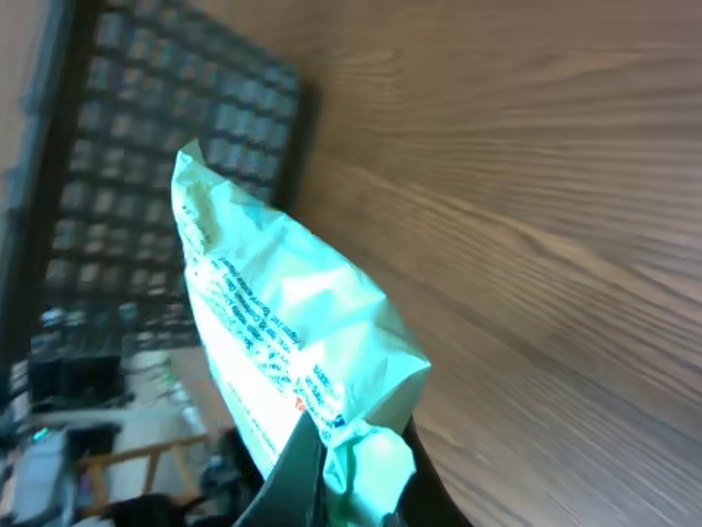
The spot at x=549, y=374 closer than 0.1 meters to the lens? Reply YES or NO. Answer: NO
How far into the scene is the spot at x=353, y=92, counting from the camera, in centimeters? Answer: 53 centimeters
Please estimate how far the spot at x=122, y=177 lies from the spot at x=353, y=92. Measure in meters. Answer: 0.26 meters
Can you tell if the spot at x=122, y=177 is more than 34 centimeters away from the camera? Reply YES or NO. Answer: YES
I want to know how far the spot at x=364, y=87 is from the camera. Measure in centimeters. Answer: 51 centimeters
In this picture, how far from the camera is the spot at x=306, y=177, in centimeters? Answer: 58 centimeters
